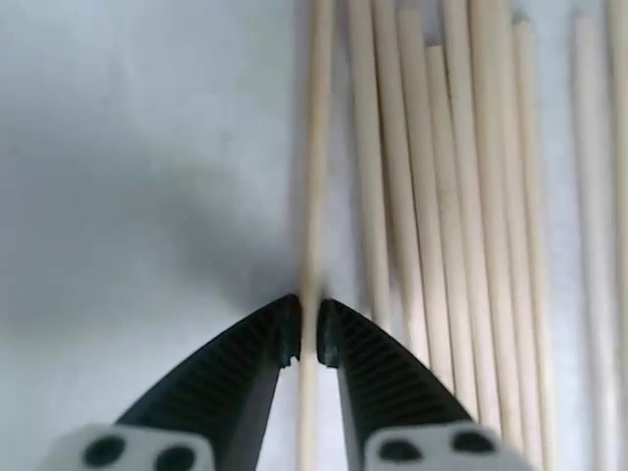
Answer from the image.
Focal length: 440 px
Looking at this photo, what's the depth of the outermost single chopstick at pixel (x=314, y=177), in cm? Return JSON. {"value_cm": 14.4}
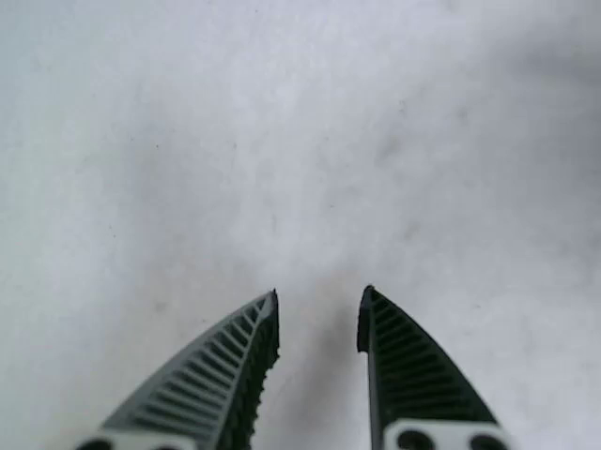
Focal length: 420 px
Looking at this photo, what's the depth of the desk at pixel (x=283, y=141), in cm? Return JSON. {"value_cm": 15.7}
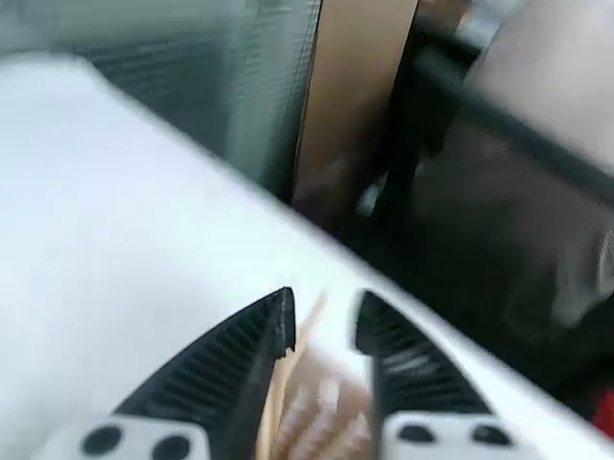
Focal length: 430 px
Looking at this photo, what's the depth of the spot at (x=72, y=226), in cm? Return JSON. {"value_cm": 41.1}
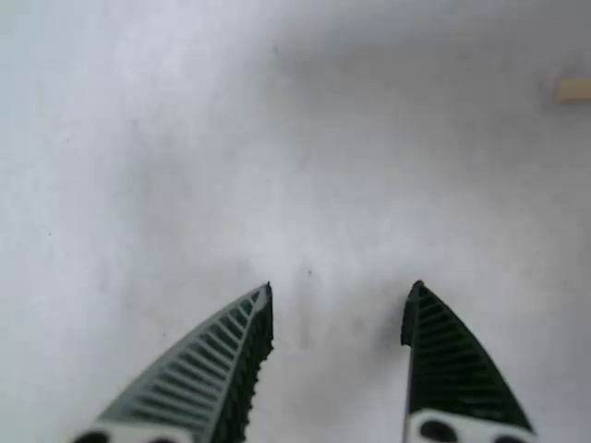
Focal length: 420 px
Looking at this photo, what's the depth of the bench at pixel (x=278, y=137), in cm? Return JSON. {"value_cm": 16.7}
